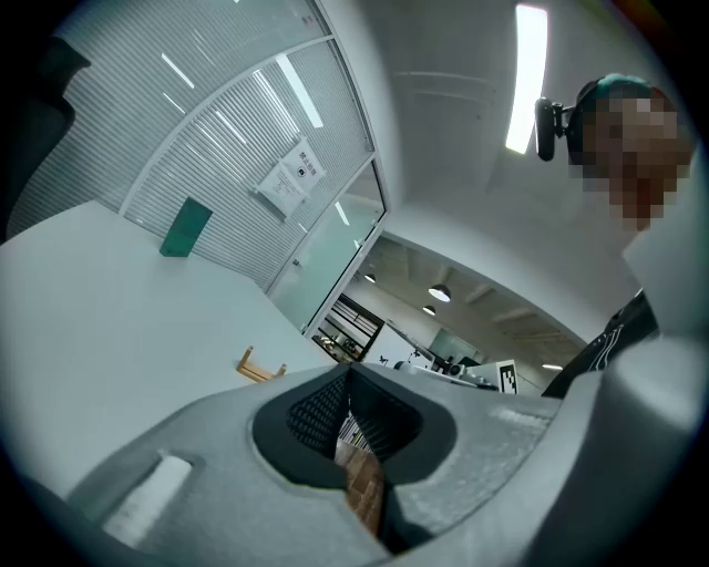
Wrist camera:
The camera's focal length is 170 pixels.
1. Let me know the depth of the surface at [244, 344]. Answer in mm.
roughly 431 mm
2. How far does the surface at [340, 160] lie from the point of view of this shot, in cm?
roughly 121.6 cm
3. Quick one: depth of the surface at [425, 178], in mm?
roughly 2418 mm
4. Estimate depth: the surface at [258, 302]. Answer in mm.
roughly 803 mm
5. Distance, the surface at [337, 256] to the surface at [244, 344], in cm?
roughly 189.2 cm
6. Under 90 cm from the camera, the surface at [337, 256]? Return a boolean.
false
